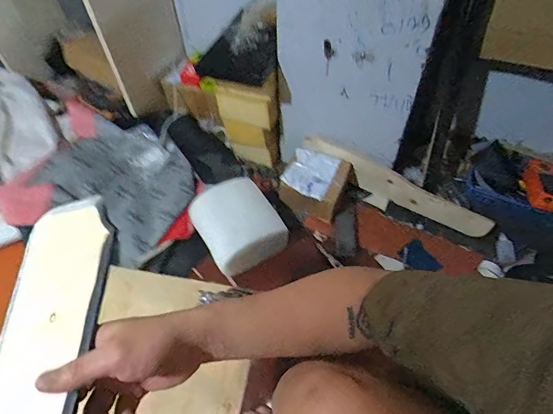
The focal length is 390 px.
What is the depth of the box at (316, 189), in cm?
103.2
